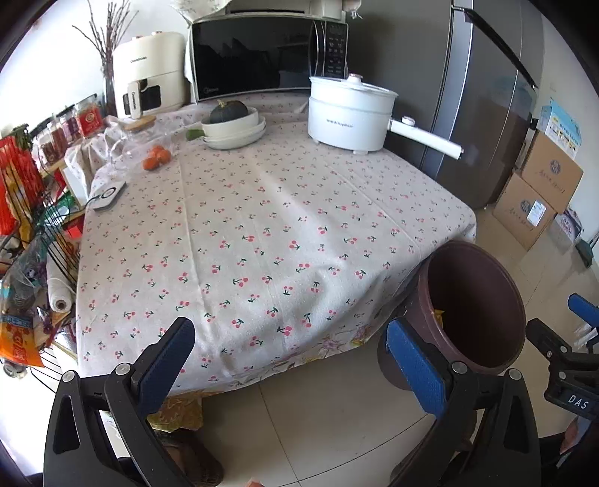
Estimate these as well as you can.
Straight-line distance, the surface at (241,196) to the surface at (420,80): 66.1 cm.
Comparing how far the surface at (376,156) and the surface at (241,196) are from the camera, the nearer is the surface at (241,196).
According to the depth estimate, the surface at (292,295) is 25.7 cm from the camera.
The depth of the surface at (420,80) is 48.2 cm.
